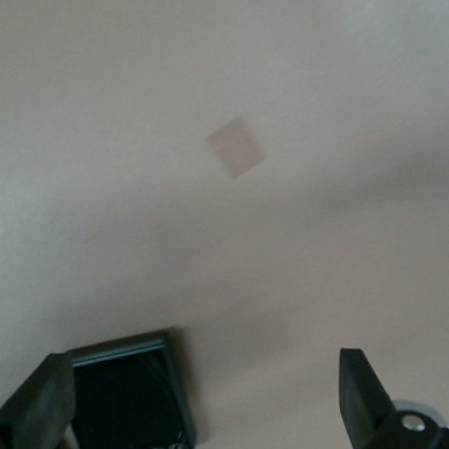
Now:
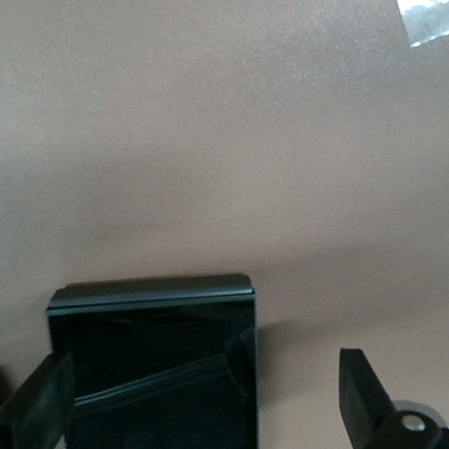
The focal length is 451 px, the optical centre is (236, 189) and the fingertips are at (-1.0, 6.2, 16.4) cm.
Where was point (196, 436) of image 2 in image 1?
[151, 431]
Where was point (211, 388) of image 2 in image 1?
[153, 400]
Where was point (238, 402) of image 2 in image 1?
[171, 407]
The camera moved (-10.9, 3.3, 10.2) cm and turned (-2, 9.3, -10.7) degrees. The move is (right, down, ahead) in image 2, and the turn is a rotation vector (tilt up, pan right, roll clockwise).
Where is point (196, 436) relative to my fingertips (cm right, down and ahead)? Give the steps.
In image 1: (151, 431)
Lens distortion: small
With the camera's turn undone = (151, 431) rotated by (2, -9.3, 10.7) degrees = (30, 396)
Disparity in x = 30 - 196 = -166 px
Pixels from centre = 30 - 236 = -206 px
Depth = (focal length * move right - pixels from centre * move ahead) / disparity = (451 * (-10.9) - (-206) * 10.2) / (-166) = (-4915.9 - (-2101.2)) / (-166) = -2814.7 / (-166) = 17.0 cm
Right of the camera = (x - centre x) * depth / focal length = (196 - 236) * 17.0 / 451 = -1.5 cm
Down from the camera = (y - centre y) * depth / focal length = (436 - 189) * 17.0 / 451 = 9.3 cm
From the fingertips = (right, down, depth) - fingertips = (-1.5, 9.3, 17.0) - (-1.0, 6.2, 16.4) = (-0.5, 3.1, 0.6) cm
Would closing now pinch that exact spot? no
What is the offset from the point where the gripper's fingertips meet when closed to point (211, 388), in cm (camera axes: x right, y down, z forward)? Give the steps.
In image 1: (153, 400)
Lens distortion: small
With the camera's turn undone = (153, 400) rotated by (2, -9.3, 10.7) degrees = (38, 365)
Disparity in x = 38 - 211 = -173 px
Pixels from centre = 38 - 236 = -198 px
Depth = (focal length * move right - pixels from centre * move ahead) / disparity = (451 * (-10.9) - (-198) * 10.2) / (-173) = (-4915.9 - (-2019.6)) / (-173) = -2896.3 / (-173) = 16.7 cm
Right of the camera = (x - centre x) * depth / focal length = (211 - 236) * 16.7 / 451 = -0.9 cm
Down from the camera = (y - centre y) * depth / focal length = (388 - 189) * 16.7 / 451 = 7.4 cm
From the fingertips = (right, down, depth) - fingertips = (-0.9, 7.4, 16.7) - (-1.0, 6.2, 16.4) = (0.1, 1.2, 0.3) cm
Would closing now pinch that exact spot? maybe
